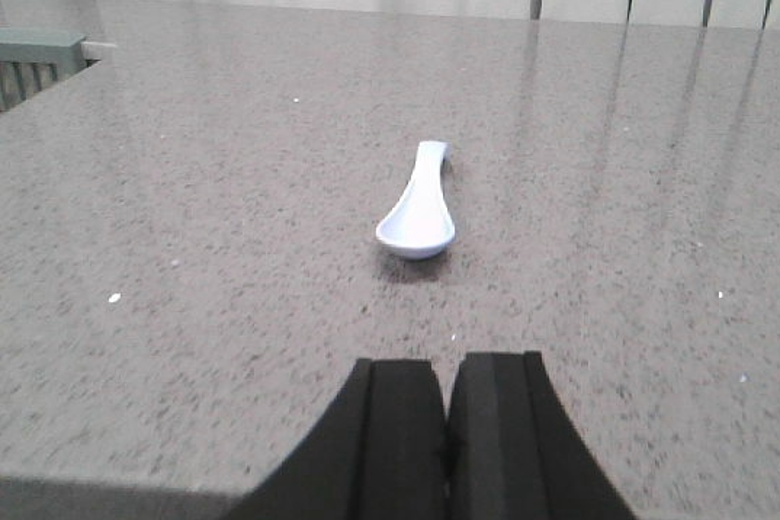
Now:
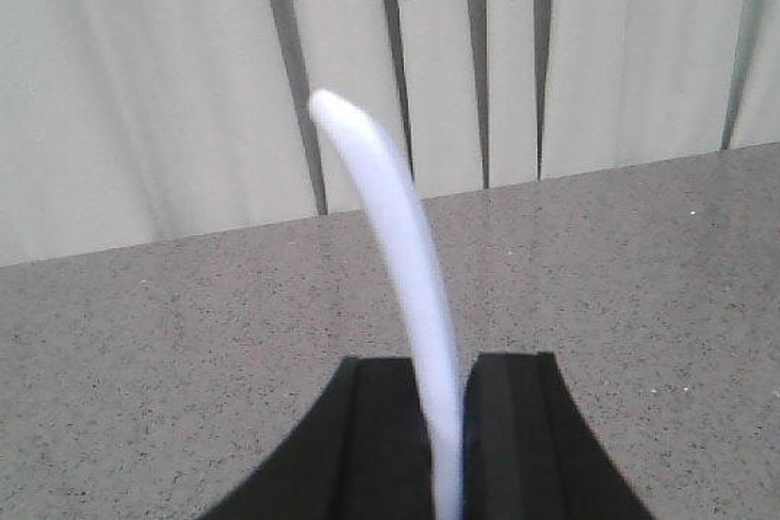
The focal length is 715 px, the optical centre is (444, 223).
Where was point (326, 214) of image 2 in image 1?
[536, 18]
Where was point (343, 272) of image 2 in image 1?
[548, 45]
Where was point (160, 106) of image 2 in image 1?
out of view
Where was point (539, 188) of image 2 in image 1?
[762, 31]
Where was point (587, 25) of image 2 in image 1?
out of view
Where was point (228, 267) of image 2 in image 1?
[442, 29]
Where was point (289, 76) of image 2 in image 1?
out of view
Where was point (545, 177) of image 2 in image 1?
[769, 27]
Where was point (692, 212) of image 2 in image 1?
out of view
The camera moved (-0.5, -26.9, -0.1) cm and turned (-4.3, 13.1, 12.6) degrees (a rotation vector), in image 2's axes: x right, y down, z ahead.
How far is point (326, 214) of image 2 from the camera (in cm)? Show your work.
Same point in image 1: (536, 18)
Lens distortion: small
Without the rotation = (536, 18) rotated by (4.3, -13.1, -12.6) degrees = (319, -40)
Shift in y = -40 − 214 = -254 px
Pixels from centre = -40 − 223 = -263 px
Depth = (focal length × move down − pixels from centre × move ahead) / shift = (715 × (-26.9) − (-263) × (-0.1)) / (-254) = (-19233.5 − 26.3) / (-254) = -19259.8 / (-254) = 75.8 cm
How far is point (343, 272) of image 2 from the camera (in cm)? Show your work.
Same point in image 1: (548, 45)
Lens distortion: small
Without the rotation = (548, 45) rotated by (4.3, -13.1, -12.6) degrees = (337, -14)
Shift in y = -14 − 272 = -286 px
Pixels from centre = -14 − 223 = -237 px
Depth = (focal length × move down − pixels from centre × move ahead) / shift = (715 × (-26.9) − (-237) × (-0.1)) / (-286) = (-19233.5 − 23.7) / (-286) = -19257.2 / (-286) = 67.3 cm
